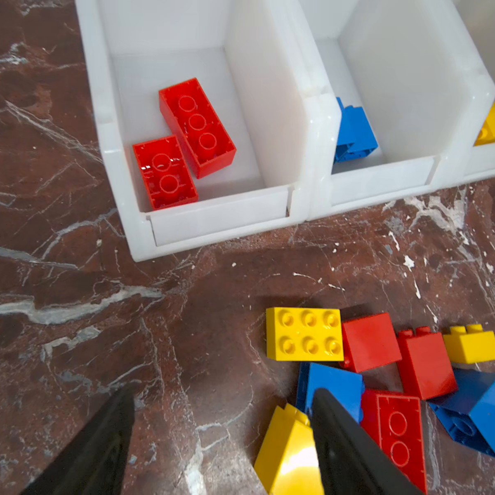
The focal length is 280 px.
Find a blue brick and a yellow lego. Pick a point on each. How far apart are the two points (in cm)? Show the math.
Blue brick: pixel (483, 415), depth ~ 18.2 cm
Yellow lego: pixel (304, 331), depth ~ 18.7 cm
Offset across the image ~ 12.6 cm
Depth offset = 18.7 - 18.2 = 0.5 cm
Total distance = sqrt(offset across the image**2 + depth offset**2) = sqrt(12.6**2 + 0.5**2) = 12.6 cm
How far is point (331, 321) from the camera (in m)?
0.191
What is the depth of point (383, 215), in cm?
24.3
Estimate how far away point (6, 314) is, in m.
0.178
